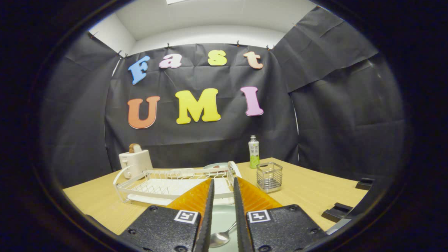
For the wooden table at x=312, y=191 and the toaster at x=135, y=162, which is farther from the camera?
The toaster
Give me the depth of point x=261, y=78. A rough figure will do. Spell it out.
One hundred three centimetres
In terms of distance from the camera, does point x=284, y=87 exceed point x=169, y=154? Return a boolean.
True
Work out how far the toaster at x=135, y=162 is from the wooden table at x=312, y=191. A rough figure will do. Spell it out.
Seventy-six centimetres
